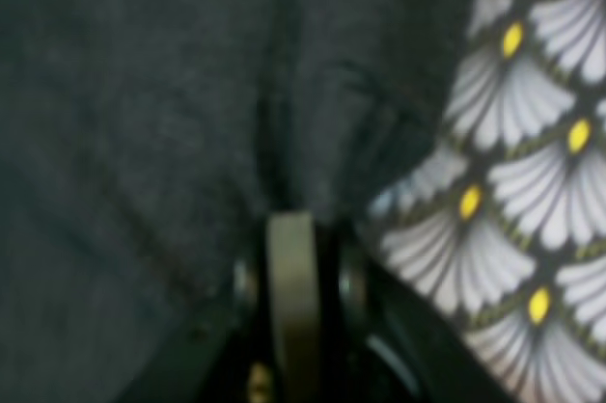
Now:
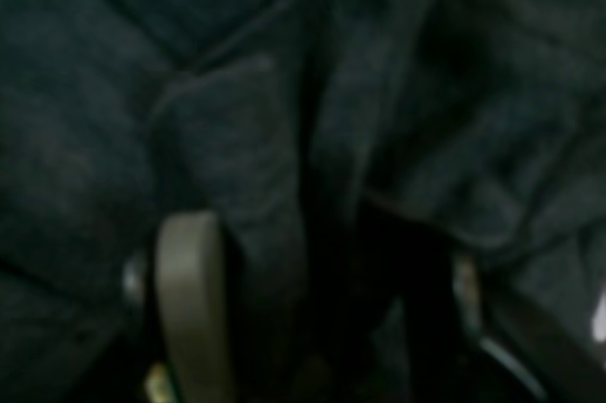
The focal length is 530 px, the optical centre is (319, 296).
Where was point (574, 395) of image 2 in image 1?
on the gripper
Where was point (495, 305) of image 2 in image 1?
on the gripper
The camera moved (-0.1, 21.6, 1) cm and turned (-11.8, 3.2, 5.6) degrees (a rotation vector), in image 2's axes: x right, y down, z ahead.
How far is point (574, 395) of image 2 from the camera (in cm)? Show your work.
In image 1: it moves with the camera, so can't triangulate
Depth ≈ 6.8 cm
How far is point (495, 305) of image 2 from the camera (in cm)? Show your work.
In image 1: it moves with the camera, so can't triangulate
Depth ≈ 8.5 cm
